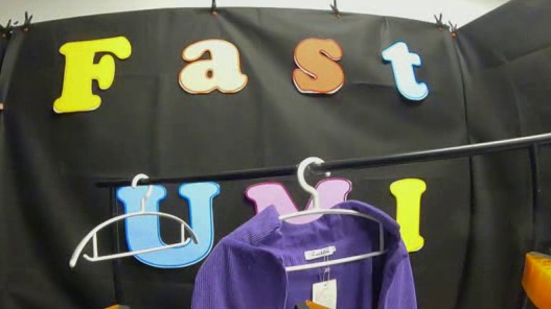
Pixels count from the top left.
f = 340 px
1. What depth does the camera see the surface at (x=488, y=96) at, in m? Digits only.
1.118
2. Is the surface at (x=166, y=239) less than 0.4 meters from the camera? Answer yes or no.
no
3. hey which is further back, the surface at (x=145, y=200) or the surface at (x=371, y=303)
surface at (x=145, y=200)
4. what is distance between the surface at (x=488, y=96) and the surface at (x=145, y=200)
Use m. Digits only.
1.342
